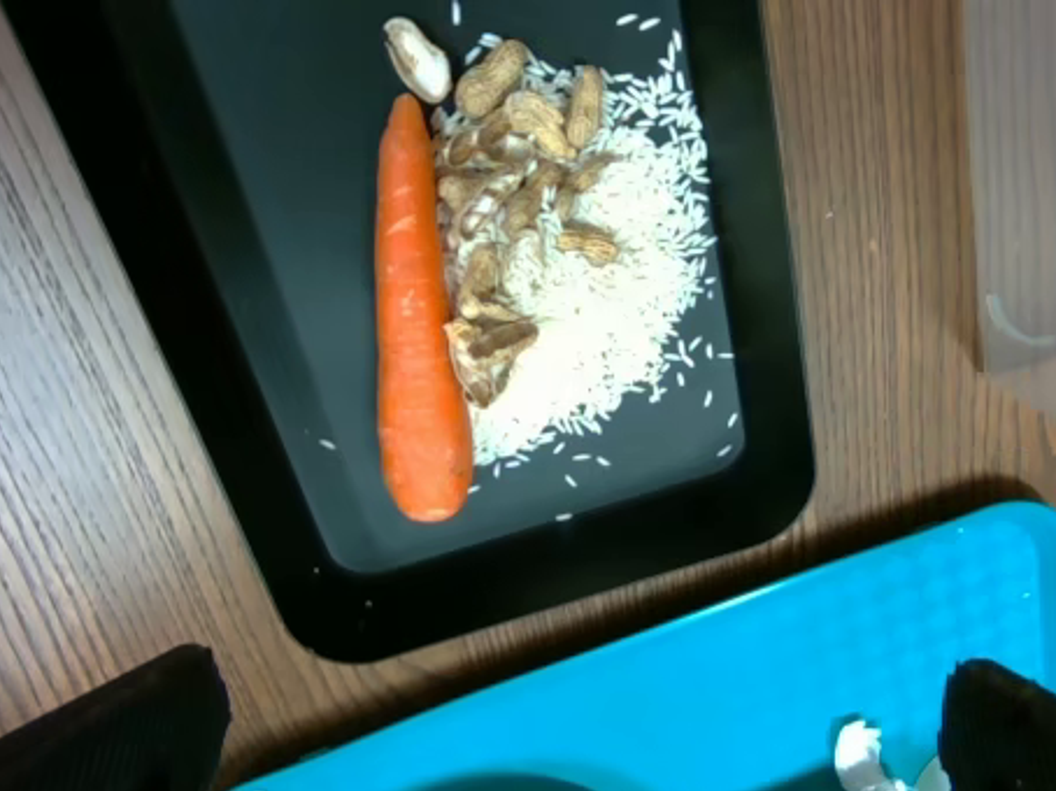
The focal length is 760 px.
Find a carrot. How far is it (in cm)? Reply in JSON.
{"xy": [422, 398], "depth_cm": 24.0}
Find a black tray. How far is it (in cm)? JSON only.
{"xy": [219, 96], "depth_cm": 22.5}
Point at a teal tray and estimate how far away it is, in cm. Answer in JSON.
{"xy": [664, 734], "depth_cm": 34.5}
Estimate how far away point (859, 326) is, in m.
0.296
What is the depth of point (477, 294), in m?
0.237
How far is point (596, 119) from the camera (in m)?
0.239
